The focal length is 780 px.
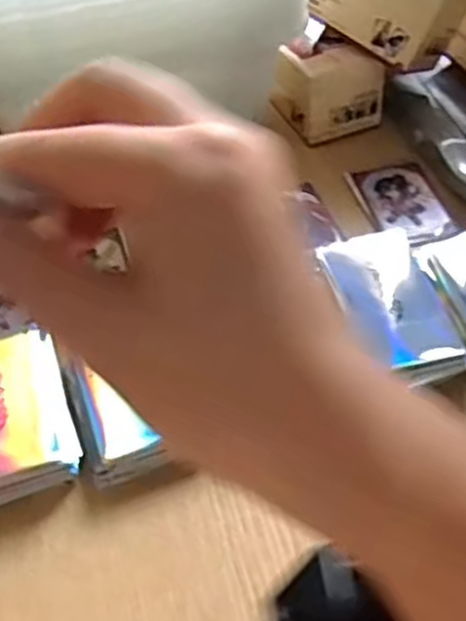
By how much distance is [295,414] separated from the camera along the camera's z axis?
186 millimetres

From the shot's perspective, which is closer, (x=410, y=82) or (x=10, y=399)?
(x=10, y=399)

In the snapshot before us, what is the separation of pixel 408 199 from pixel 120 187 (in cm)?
43.3

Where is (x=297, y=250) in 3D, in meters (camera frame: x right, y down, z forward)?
(0.015, -0.014, 0.176)

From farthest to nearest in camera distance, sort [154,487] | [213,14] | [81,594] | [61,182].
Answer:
[213,14], [154,487], [81,594], [61,182]

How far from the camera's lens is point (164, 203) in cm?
17.3

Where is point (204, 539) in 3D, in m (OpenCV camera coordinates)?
(-0.015, 0.117, 0.406)

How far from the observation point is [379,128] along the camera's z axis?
0.645 metres

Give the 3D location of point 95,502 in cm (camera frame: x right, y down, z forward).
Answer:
(-7.5, 10.4, 42.9)

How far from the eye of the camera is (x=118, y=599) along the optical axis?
387 mm

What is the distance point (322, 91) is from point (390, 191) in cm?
9.9

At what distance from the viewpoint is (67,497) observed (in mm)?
432

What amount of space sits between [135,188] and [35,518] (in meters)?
0.297

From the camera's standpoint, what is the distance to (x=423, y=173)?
594 mm

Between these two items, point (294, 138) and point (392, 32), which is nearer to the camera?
point (392, 32)

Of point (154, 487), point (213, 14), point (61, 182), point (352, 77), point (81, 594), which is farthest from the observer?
point (352, 77)

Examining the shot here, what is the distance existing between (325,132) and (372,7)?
0.103 meters

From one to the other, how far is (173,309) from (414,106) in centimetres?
51.1

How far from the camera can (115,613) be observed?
1.252 feet

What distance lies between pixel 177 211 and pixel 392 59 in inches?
18.26

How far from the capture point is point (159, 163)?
17.2cm

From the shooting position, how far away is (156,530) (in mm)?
412

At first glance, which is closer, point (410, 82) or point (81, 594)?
point (81, 594)
